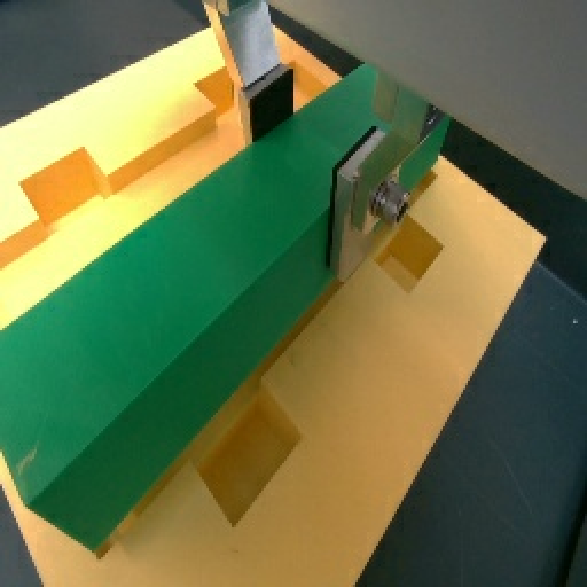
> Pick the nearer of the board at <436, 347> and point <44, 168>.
board at <436, 347>
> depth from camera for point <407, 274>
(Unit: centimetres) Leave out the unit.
19.9
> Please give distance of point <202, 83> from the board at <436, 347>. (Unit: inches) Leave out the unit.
7.1
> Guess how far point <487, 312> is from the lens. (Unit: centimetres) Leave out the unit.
16.0
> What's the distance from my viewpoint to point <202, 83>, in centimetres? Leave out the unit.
22.3
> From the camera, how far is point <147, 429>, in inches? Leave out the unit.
3.6
